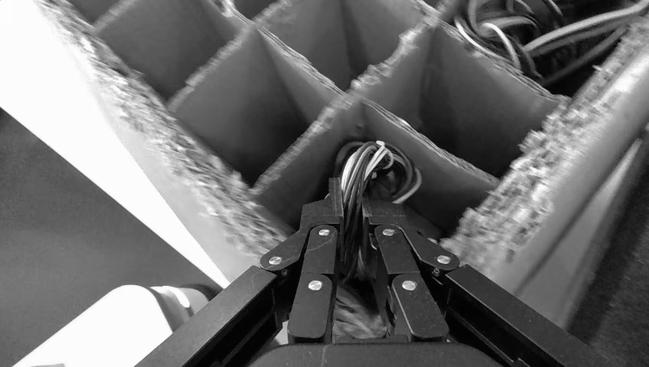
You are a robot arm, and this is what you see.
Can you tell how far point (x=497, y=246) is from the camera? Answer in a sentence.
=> Relative to the camera, point (x=497, y=246) sits at a depth of 5.4 inches.
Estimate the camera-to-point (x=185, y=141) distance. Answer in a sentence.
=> The distance between the lens and point (x=185, y=141) is 7.6 inches.
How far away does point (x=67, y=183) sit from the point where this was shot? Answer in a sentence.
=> From the lens, point (x=67, y=183) is about 51.6 inches away.
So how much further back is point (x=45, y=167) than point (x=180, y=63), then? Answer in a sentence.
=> In this image, point (x=45, y=167) is behind point (x=180, y=63) by roughly 41.5 inches.
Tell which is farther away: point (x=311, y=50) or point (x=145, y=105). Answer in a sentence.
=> Of point (x=311, y=50) and point (x=145, y=105), the one farther from the camera is point (x=311, y=50).
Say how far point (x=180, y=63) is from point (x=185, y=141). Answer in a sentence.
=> Between point (x=180, y=63) and point (x=185, y=141), the distance is 5.7 inches.
